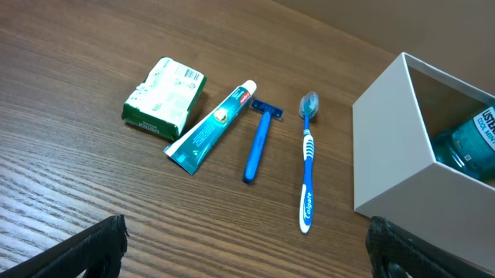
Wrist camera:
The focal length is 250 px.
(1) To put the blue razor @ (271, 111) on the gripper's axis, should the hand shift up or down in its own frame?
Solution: Down.
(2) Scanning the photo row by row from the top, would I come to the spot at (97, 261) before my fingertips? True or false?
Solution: False.
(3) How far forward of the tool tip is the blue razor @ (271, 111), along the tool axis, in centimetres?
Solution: 22.4 centimetres.
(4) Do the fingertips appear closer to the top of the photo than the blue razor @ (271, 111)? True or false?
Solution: False.
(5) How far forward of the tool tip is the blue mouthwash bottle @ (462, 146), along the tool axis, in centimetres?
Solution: 21.6 centimetres.
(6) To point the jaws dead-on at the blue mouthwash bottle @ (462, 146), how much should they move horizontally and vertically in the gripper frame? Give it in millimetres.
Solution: Right 279 millimetres, down 77 millimetres.
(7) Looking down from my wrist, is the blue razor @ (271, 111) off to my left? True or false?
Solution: False.
